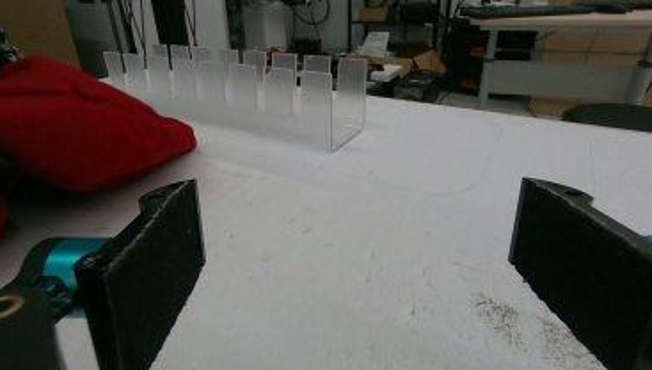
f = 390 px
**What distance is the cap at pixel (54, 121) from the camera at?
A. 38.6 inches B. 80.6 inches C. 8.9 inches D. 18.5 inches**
C

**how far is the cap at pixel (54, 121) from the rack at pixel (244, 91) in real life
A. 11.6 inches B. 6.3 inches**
B

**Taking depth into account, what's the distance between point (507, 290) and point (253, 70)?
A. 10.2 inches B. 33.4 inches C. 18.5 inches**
A

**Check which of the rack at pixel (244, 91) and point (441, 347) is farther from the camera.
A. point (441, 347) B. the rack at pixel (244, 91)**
B

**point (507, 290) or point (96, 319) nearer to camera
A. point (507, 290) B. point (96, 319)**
B

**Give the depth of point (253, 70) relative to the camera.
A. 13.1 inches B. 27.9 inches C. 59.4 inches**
A

